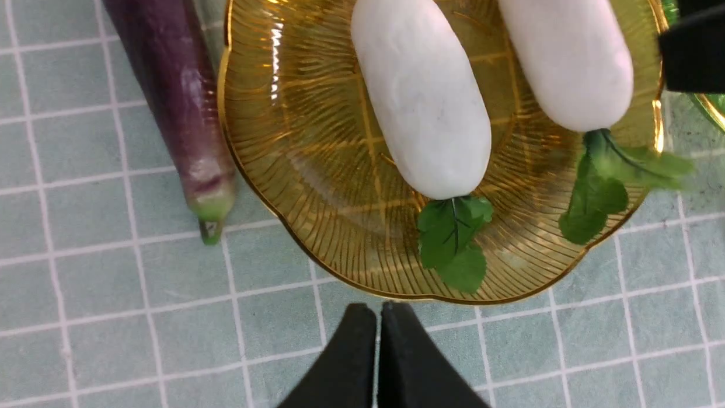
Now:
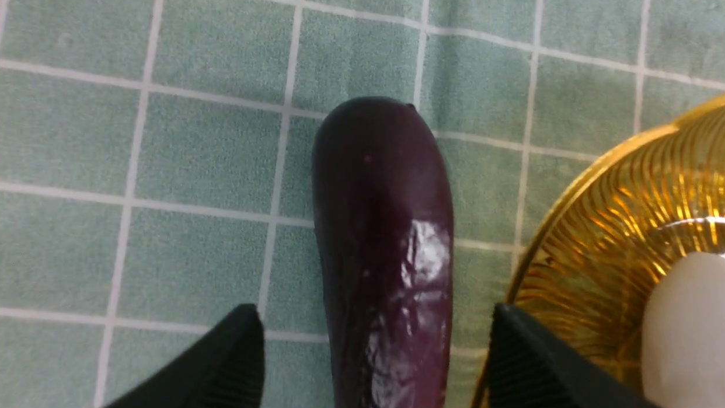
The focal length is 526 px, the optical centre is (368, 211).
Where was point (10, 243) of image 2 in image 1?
out of view
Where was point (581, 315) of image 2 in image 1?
[318, 50]
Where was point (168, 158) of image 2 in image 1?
[29, 21]
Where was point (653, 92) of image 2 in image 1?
out of view
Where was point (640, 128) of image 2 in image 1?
out of view
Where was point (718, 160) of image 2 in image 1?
out of view
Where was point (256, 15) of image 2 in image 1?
out of view
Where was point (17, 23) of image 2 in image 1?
out of view
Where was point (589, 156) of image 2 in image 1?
out of view
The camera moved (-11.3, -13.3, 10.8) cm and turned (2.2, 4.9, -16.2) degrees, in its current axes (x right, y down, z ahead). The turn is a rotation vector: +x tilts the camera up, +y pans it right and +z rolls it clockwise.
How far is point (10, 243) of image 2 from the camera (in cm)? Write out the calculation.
Match in image 1: out of view, so can't triangulate
Estimated depth: about 17.2 cm
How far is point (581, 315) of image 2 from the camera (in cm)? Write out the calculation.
Match in image 1: (318, 50)
Lens distortion: small
With the camera's turn undone = (318, 50) rotated by (-2.2, -4.9, 16.2) degrees = (318, 57)
Parallax in x = 318 - 581 = -263 px
Pixels from centre = 318 - 368 = -50 px
Depth = (focal length * move right - pixels from centre * move ahead) / parallax = (526 * (-11.3) - (-50) * 10.8) / (-263) = (-5943.8 - (-540)) / (-263) = -5403.8 / (-263) = 20.5 cm
